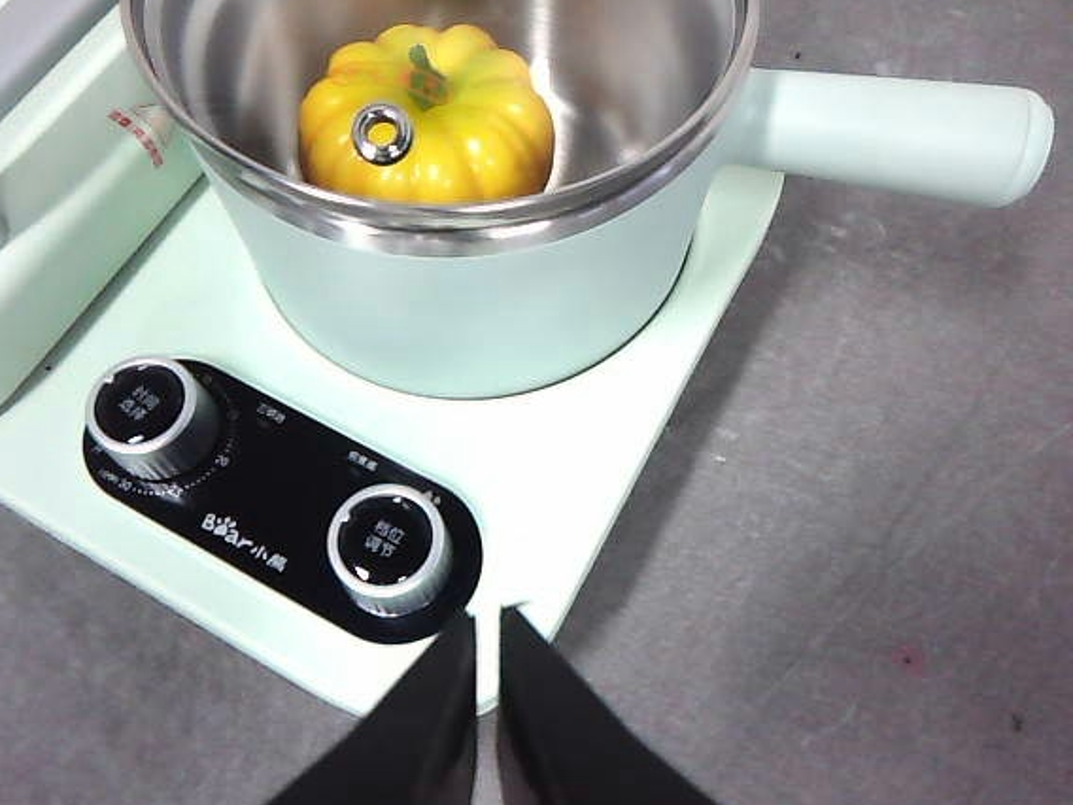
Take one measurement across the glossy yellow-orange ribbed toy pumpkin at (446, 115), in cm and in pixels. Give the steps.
Actual size ~ 7.6 cm
Endpoints: (299, 115), (550, 115)
Apparent size = 550 - 299 = 251 px
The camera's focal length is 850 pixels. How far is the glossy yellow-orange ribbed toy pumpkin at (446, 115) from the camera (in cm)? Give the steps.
Distance from the camera = focal length * actual size / apparent size = 850 * 7.6 / 251 = 25.7 cm
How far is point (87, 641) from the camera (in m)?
0.302
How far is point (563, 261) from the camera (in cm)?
21.0
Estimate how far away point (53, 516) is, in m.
0.261
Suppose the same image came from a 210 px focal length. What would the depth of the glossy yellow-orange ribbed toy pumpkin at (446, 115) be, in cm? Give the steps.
Distance from the camera = focal length * actual size / apparent size = 210 * 7.6 / 251 = 6.4 cm
